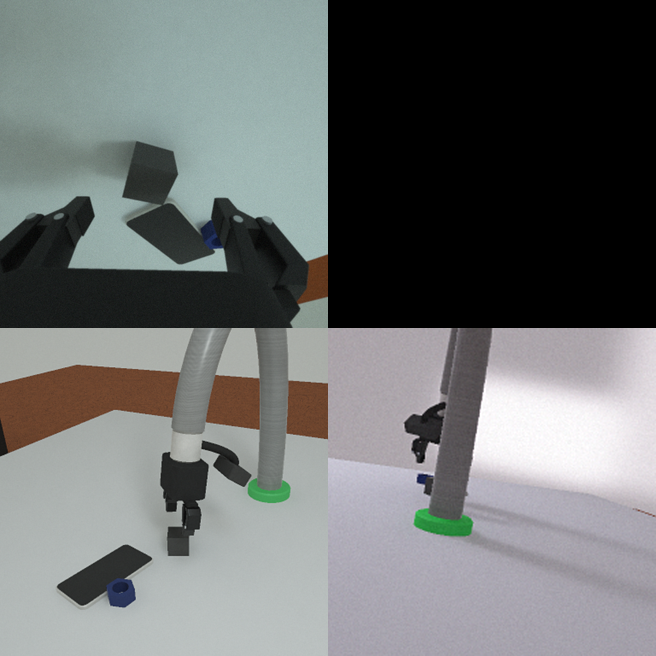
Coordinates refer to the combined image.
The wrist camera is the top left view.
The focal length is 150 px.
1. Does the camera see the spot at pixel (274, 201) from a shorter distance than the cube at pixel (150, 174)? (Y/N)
N
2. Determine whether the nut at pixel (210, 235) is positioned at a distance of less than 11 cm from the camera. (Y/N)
N
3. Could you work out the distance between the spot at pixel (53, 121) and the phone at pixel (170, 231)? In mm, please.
About 182 mm
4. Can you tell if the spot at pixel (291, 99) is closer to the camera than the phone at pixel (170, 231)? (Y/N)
Y
